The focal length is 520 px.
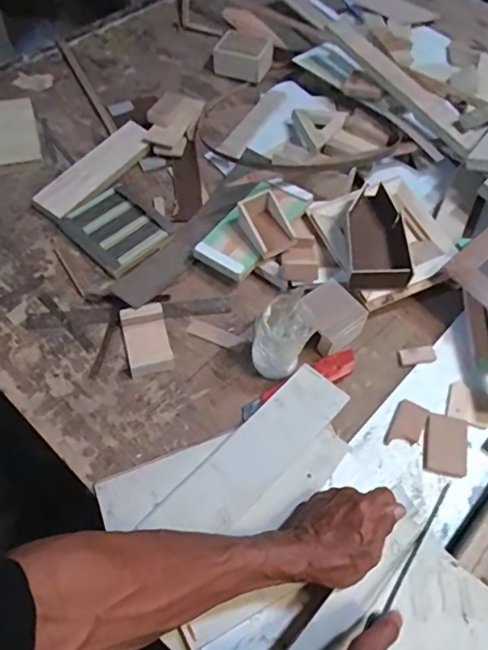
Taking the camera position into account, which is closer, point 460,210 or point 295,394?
point 295,394

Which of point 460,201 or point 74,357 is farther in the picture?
point 460,201

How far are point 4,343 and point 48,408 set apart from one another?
0.104m

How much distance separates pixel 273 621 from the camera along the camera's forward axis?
1.585 feet

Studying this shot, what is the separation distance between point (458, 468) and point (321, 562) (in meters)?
0.214

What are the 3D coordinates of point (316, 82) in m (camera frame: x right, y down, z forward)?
(0.127, -0.421, 0.900)

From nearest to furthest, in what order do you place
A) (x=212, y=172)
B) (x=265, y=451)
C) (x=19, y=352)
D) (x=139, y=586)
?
(x=139, y=586), (x=265, y=451), (x=19, y=352), (x=212, y=172)

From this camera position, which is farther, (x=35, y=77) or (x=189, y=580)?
(x=35, y=77)

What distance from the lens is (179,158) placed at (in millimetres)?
792

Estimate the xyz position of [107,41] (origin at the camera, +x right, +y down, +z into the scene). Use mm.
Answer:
(-250, -520, 950)

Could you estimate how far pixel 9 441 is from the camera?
1.339m

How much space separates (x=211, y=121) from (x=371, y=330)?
0.426 metres

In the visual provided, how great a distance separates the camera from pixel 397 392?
2.002 feet

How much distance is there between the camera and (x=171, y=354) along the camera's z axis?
0.620 m

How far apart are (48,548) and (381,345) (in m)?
0.464

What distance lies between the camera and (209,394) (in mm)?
605

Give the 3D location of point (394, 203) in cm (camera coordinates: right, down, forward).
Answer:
(19.8, -16.1, 68.3)

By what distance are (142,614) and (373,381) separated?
383 mm

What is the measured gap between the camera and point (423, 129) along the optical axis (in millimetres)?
792

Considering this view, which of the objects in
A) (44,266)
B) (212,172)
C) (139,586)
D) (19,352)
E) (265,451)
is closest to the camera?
(139,586)

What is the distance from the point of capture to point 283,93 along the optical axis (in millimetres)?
838

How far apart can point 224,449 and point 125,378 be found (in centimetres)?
14.6

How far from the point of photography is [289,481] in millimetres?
540
